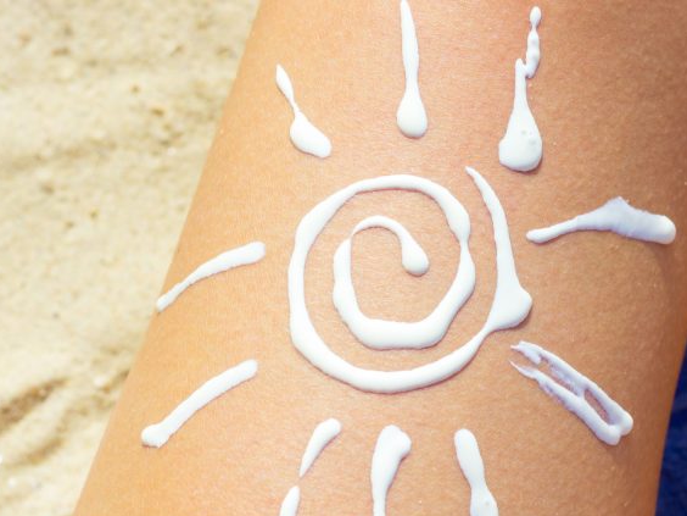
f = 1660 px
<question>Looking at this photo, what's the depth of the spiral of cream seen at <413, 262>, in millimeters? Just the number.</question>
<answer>447</answer>
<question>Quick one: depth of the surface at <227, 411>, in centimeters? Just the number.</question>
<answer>45.2</answer>
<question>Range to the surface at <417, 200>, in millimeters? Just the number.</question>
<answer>450</answer>
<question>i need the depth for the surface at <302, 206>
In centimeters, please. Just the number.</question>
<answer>45.8</answer>
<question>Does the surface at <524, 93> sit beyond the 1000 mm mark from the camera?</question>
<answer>No.</answer>
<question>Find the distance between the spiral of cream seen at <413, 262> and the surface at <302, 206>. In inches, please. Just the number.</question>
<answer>1.4</answer>
